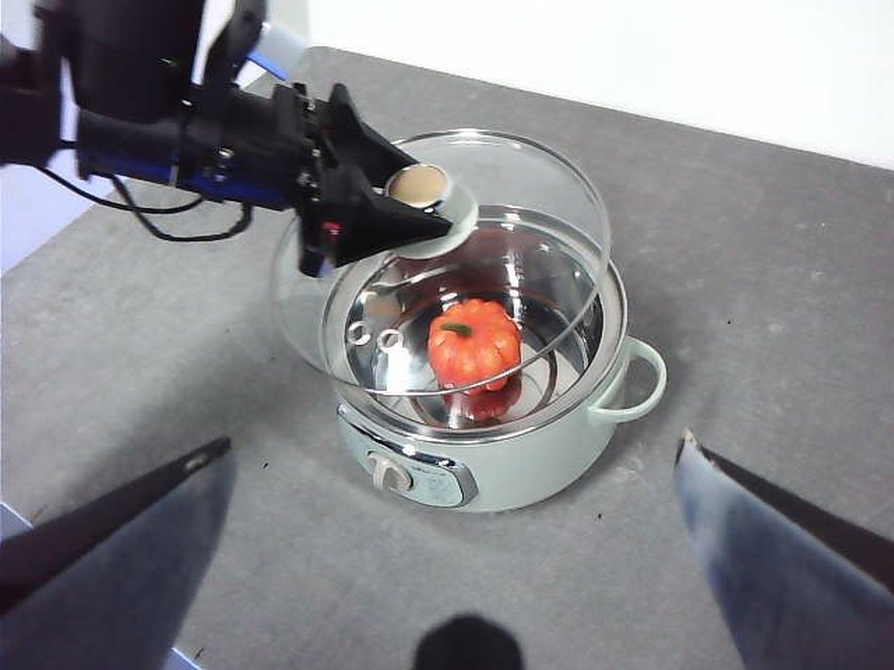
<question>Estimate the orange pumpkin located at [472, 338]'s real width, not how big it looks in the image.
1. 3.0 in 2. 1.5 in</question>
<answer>1</answer>
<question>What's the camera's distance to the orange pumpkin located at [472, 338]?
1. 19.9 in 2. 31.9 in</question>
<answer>1</answer>
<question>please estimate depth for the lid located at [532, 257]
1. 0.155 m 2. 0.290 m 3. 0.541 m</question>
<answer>3</answer>
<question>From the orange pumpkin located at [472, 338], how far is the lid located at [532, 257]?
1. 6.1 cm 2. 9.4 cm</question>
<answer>2</answer>
